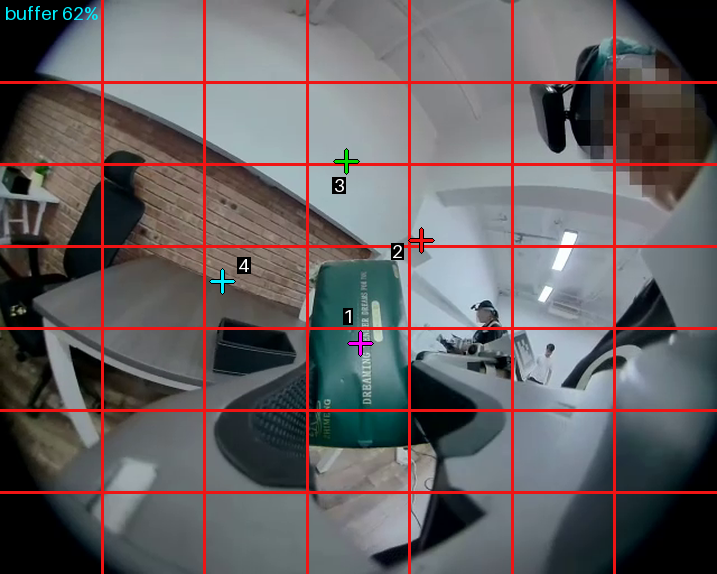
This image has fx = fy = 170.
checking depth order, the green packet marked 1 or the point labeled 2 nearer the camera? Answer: Going with the green packet marked 1.
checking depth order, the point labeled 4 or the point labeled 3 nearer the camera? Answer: The point labeled 4 is nearer.
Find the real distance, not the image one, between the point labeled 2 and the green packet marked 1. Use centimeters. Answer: That's roughly 128.8 cm.
